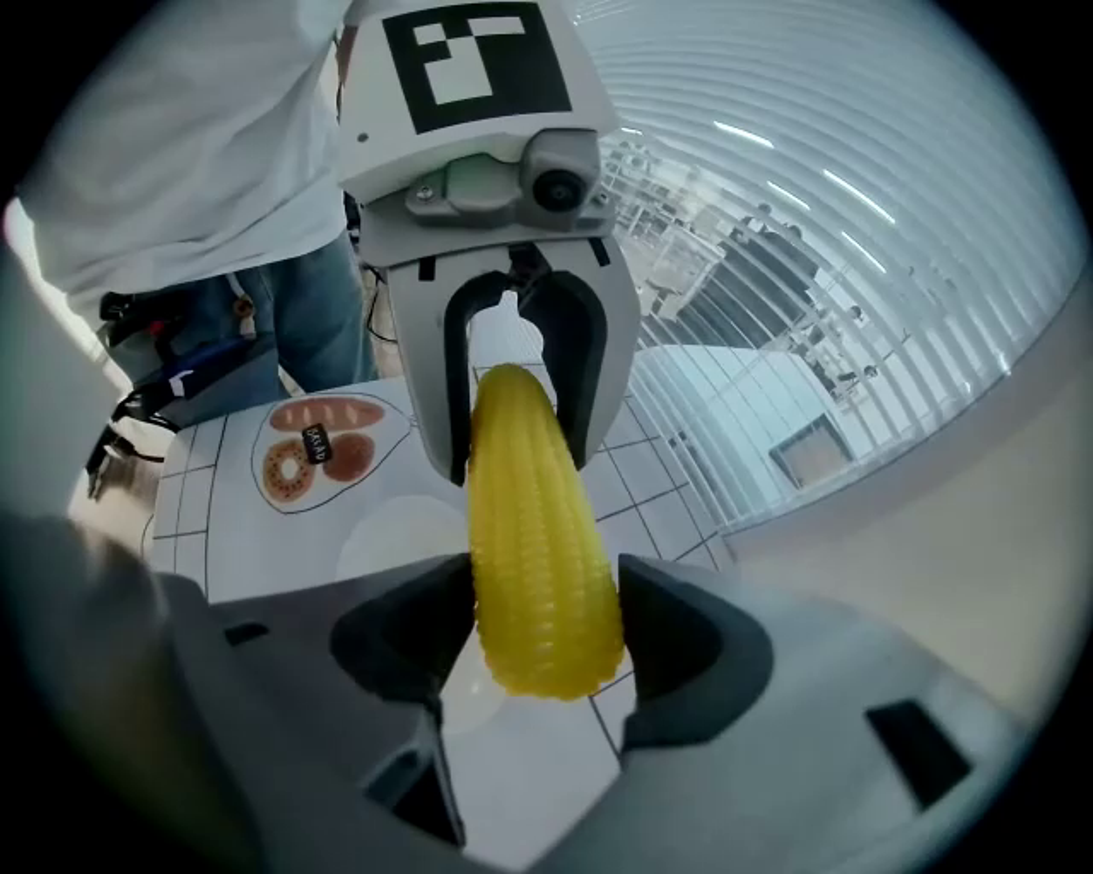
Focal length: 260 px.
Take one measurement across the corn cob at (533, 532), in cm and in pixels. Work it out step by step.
Physical size ≈ 4.6 cm
Opposite edges: (471, 539), (593, 526)
Size in pixels = sqrt((593 - 471)^2 + (539 - 526)^2) = 123 px
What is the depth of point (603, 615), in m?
0.070
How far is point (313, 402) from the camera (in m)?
0.211
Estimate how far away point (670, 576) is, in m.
0.067
